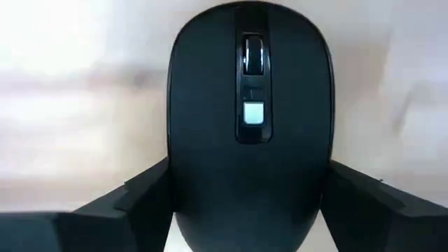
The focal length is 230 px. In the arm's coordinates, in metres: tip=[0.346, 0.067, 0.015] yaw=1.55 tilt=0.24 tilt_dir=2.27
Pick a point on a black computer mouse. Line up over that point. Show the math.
Black computer mouse: pixel (249, 140)
Where the gripper would land: (246, 167)
Gap right in the picture ≈ -0.005 m
Gap up in the picture ≈ 0.019 m
Picture right, in the arm's axes = (cos(yaw), sin(yaw)) = (cos(1.55), sin(1.55)) = (0.021, 1.000)
Picture up, in the arm's axes = (-sin(yaw), cos(yaw)) = (-1.000, 0.021)
Move = gap right × picture right + gap up × picture up = -0.005 × (0.021, 1.000) + 0.019 × (-1.000, 0.021) = (-0.019, -0.005) m
New position = tip + move = (0.346, 0.067) + (-0.019, -0.005) = (0.327, 0.062) m
Distance to move = √((-0.019)² + (-0.005)²) = 0.01965 m
Already lined up (within 0.02 m)? 0.01965 < 0.02, so yes
